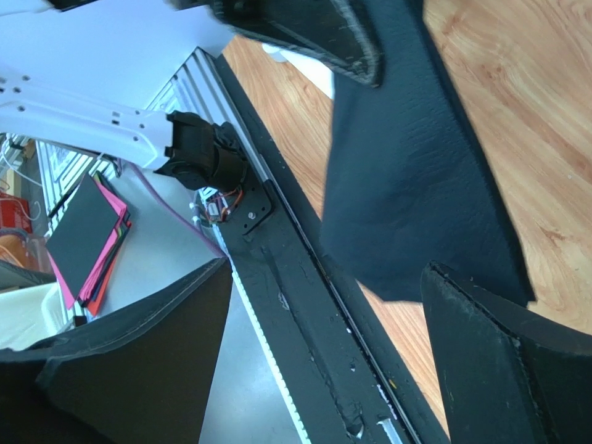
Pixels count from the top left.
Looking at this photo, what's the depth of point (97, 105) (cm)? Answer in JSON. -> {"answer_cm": 46.2}
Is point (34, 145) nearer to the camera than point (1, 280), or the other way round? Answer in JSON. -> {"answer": "point (34, 145)"}
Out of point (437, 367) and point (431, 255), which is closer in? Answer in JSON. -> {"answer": "point (437, 367)"}
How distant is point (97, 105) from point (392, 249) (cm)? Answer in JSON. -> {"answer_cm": 41.5}
